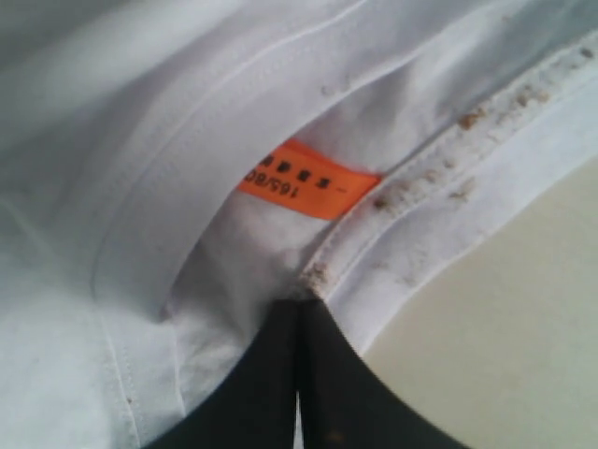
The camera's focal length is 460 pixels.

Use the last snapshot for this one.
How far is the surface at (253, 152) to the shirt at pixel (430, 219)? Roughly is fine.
Roughly 43 mm
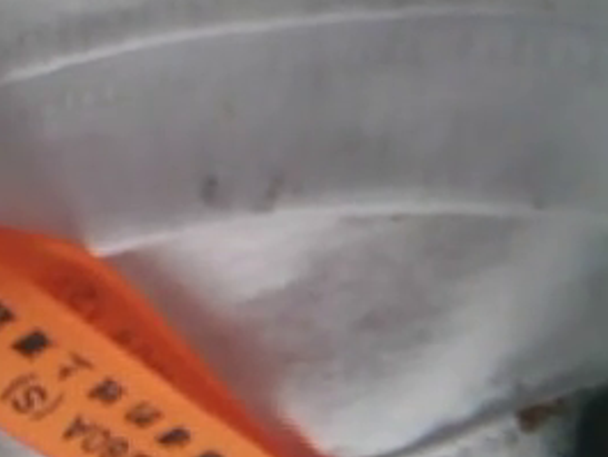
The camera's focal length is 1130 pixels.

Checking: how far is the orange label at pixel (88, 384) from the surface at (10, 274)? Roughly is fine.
Roughly 14 mm
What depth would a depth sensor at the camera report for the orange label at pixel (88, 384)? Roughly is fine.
Roughly 103 mm
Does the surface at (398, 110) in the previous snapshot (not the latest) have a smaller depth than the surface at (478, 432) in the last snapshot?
Yes
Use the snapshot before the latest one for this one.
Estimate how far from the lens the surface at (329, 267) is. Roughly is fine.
Roughly 111 mm
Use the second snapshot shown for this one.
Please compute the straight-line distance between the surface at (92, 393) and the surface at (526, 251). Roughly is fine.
Roughly 43 mm
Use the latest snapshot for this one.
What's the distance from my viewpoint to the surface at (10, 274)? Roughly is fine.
Roughly 95 mm
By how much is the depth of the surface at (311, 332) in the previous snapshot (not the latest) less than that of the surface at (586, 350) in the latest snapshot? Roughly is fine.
21 mm
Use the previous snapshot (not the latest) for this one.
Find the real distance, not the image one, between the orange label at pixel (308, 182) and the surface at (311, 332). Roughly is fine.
Roughly 33 mm
